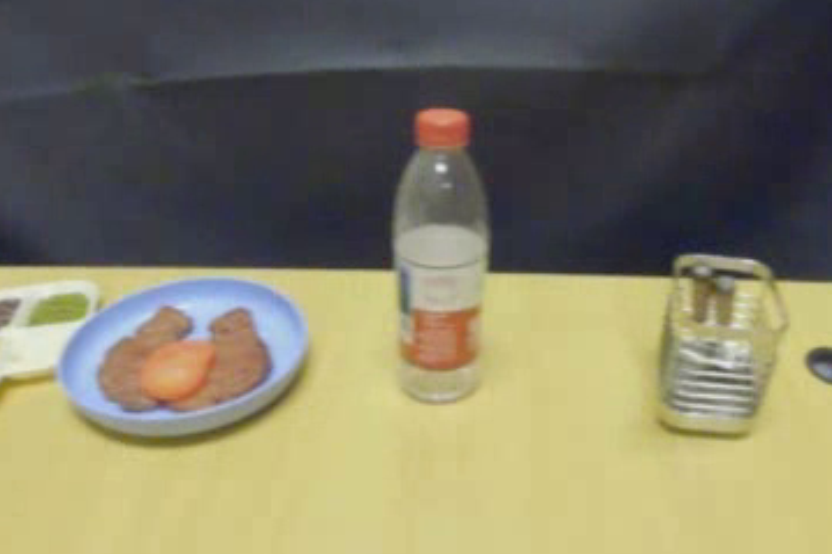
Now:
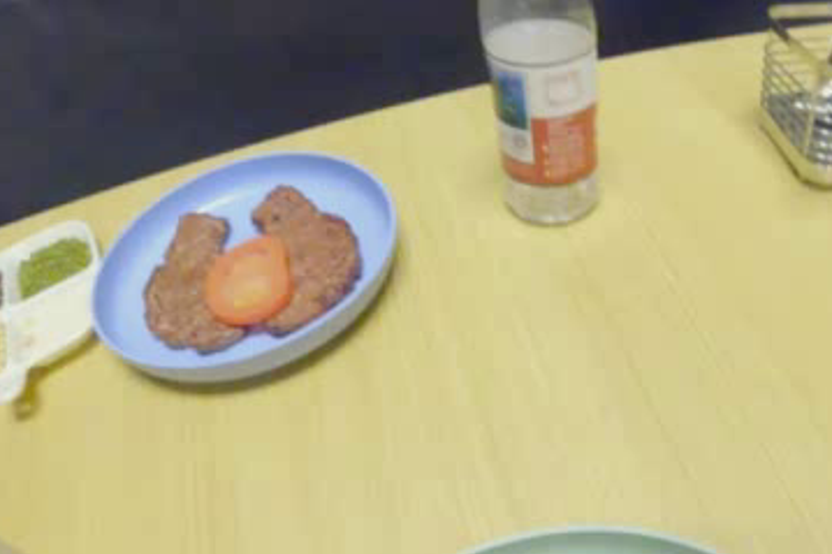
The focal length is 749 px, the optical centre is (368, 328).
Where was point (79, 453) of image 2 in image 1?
[4, 447]
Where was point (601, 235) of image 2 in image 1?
[457, 418]
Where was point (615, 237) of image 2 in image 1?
[467, 423]
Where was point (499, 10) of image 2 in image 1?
[408, 211]
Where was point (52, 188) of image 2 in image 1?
[89, 251]
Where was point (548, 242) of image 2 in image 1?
[411, 413]
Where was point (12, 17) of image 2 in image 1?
[110, 102]
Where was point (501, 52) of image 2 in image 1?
[404, 247]
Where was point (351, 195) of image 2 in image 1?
[284, 331]
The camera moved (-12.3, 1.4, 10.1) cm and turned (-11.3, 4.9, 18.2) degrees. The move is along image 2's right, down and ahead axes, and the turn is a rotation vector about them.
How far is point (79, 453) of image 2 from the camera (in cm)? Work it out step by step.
In image 1: (4, 447)
Lens distortion: too large to triangulate
Depth by eye ≈ 41.1 cm
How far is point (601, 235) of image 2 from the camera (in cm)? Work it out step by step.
In image 1: (457, 418)
Lens distortion: too large to triangulate
Depth by eye ≈ 44.6 cm
